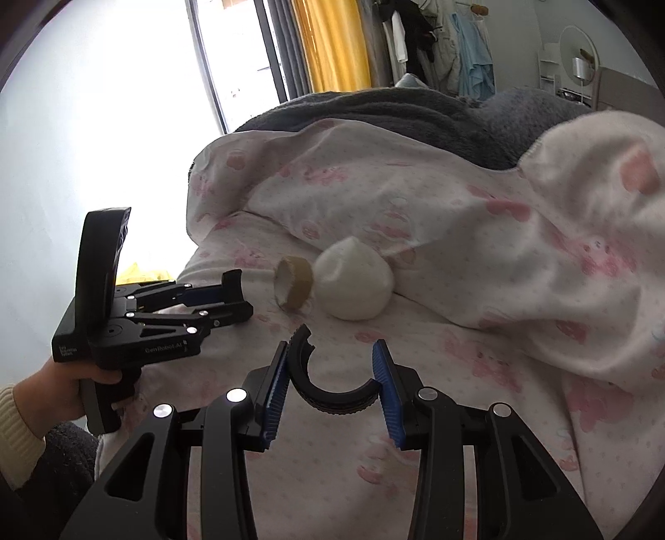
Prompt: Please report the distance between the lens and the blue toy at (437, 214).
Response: no blue toy in this image

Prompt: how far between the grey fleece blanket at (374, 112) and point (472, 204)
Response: around 0.217m

